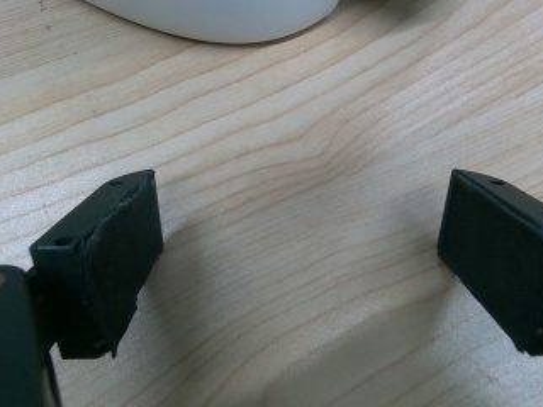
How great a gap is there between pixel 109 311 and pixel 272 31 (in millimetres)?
105

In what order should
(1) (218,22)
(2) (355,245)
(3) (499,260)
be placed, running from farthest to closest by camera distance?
(1) (218,22)
(2) (355,245)
(3) (499,260)

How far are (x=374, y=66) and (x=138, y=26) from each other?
8.7 centimetres

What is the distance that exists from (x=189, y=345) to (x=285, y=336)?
0.02 m

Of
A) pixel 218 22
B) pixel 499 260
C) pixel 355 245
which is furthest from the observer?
pixel 218 22

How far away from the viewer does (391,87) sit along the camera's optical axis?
0.407 ft

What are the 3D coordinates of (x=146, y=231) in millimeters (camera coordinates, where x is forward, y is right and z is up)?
(83, -28, -6)

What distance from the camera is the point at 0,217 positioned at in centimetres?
10.5

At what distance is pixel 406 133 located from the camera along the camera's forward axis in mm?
117

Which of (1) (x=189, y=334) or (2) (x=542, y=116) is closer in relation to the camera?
(1) (x=189, y=334)

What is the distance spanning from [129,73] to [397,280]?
0.11 meters

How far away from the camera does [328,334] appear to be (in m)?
0.09

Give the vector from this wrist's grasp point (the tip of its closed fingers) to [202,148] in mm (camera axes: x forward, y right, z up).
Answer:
(2, -33, 24)

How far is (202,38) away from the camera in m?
0.13

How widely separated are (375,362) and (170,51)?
0.12 m

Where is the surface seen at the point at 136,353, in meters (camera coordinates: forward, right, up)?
(0.090, -0.033, -0.037)

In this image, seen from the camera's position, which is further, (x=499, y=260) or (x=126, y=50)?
(x=126, y=50)

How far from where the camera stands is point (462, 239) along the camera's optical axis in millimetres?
85

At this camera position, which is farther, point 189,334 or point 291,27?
point 291,27

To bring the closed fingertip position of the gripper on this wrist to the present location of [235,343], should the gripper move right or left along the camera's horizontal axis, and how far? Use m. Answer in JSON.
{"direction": "left", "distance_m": 0.021}

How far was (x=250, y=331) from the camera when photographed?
0.09m

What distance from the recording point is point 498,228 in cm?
7.4

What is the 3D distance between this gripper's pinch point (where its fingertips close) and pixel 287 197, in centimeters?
1.2

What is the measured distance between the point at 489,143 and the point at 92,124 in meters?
0.13

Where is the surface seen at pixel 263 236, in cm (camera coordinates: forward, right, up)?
(10.3, -0.2, -0.9)

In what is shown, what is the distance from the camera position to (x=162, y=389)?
87mm

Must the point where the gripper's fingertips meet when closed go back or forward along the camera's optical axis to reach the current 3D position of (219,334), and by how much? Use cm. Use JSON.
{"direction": "back", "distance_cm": 2.0}
